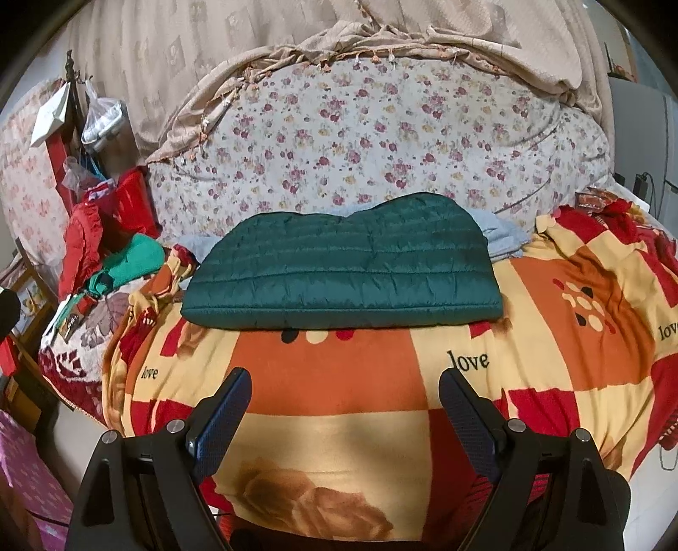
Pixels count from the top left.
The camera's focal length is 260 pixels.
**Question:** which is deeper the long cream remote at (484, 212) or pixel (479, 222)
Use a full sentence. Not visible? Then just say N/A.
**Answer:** N/A

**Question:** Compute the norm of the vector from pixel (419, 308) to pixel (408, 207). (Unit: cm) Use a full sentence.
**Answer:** The segment joining pixel (419, 308) and pixel (408, 207) has a length of 21.9 centimeters.

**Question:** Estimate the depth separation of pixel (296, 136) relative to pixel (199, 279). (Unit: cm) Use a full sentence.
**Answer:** The depth of pixel (296, 136) minus the depth of pixel (199, 279) comes out to 18.5 centimeters.

